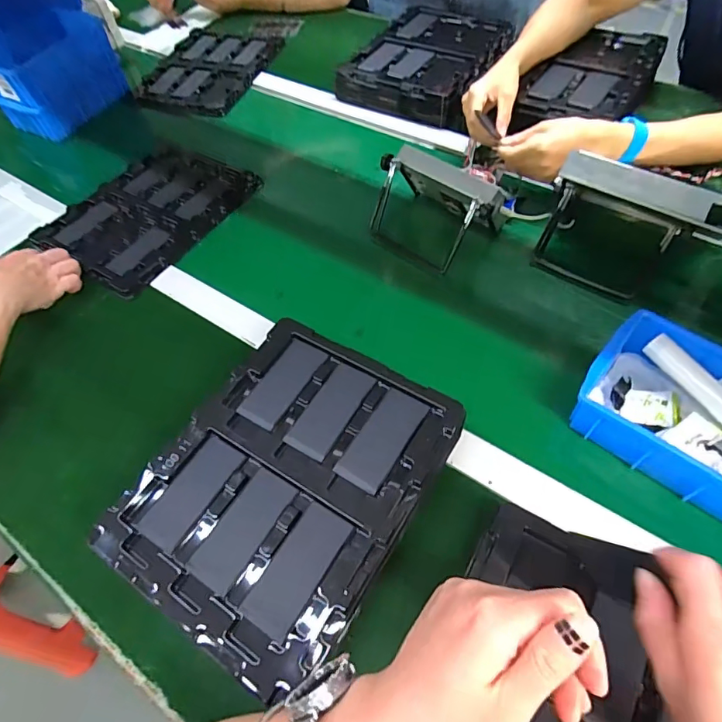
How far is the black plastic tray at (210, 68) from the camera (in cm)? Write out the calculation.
Opposite edges: (136, 97), (284, 40)
Real span ≈ 31.0 cm
Apparent span = √((284 - 136)² + (97 - 40)²) = 159 px
Focal length ≈ 480 px
Depth = focal length × real span / apparent span = 480 × 31.0 / 159 = 93.6 cm
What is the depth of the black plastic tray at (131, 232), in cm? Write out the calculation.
Opposite edges: (29, 242), (261, 181)
Real span ≈ 35.2 cm
Apparent span = √((261 - 29)² + (242 - 181)²) = 240 px
Depth = focal length × real span / apparent span = 480 × 35.2 / 240 = 70.4 cm
